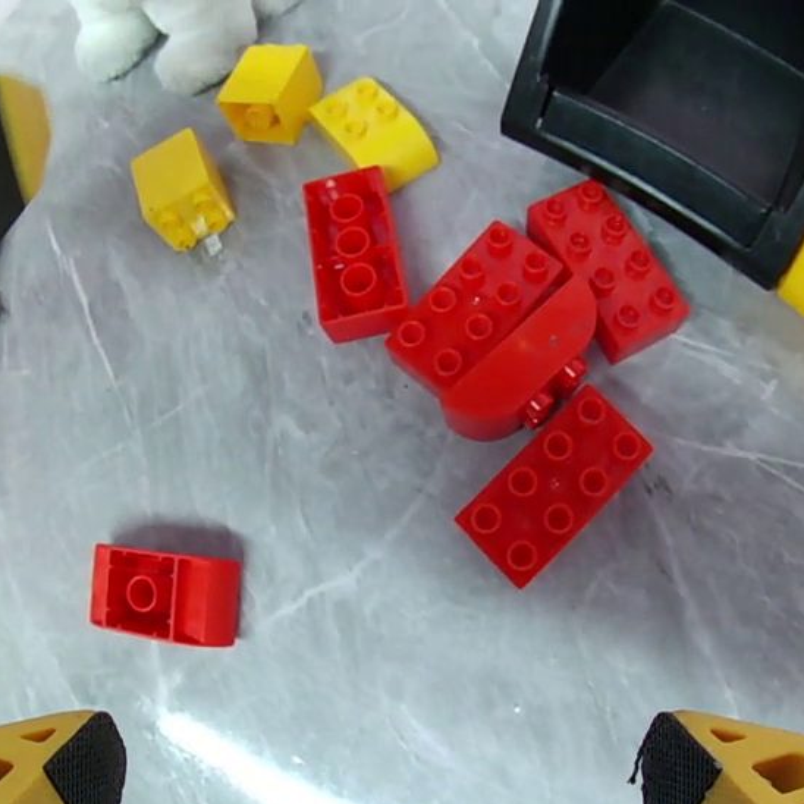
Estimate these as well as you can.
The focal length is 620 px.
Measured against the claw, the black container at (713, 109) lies right.
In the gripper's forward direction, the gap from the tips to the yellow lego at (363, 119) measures 20.8 cm.
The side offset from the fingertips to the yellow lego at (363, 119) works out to 0.7 cm to the left.
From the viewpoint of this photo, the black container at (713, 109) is 22.0 cm away.
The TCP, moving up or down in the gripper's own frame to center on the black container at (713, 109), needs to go 12.5 cm up.
